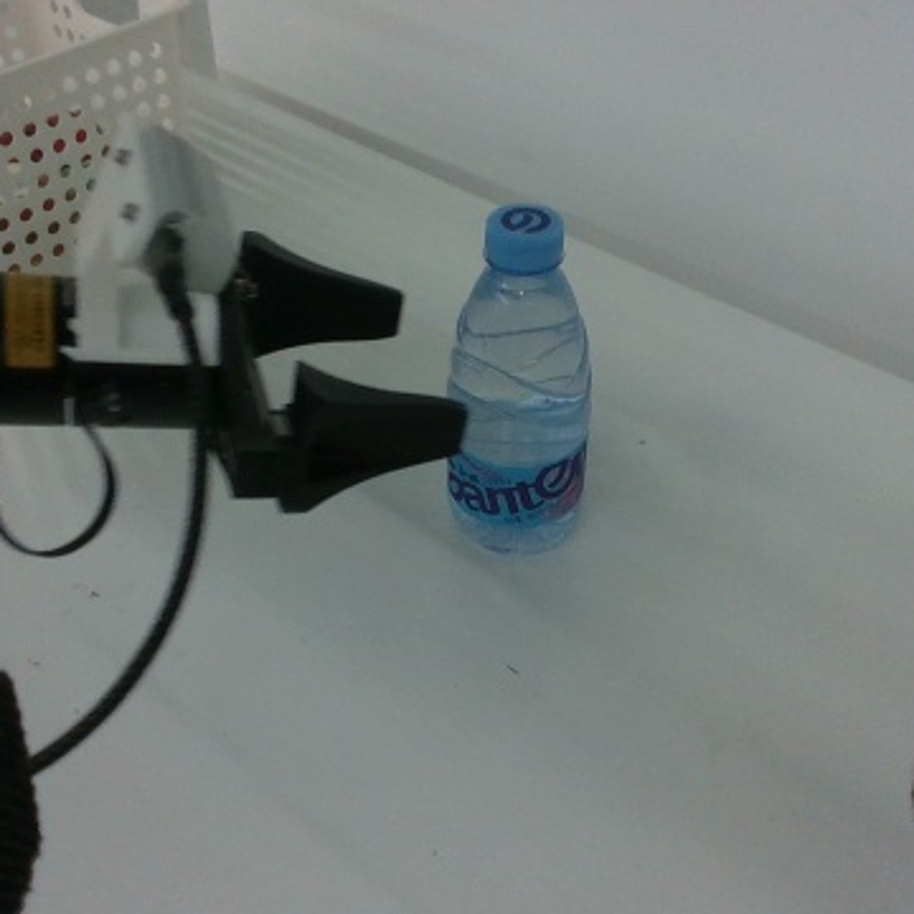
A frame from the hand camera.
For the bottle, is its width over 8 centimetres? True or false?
False
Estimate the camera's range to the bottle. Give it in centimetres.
Roughly 47.3 centimetres
